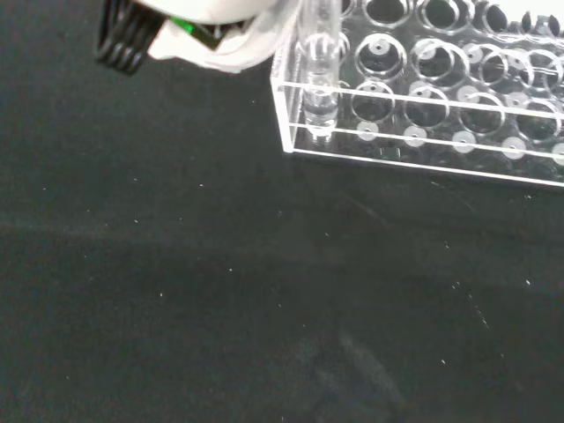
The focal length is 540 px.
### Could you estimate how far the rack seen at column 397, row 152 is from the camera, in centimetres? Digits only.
27.5

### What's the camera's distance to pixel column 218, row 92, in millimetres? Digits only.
292

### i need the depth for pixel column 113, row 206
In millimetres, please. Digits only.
277

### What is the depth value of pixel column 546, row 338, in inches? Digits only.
9.7

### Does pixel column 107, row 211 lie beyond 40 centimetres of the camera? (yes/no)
No.

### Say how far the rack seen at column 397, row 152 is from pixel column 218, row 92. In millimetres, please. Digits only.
101

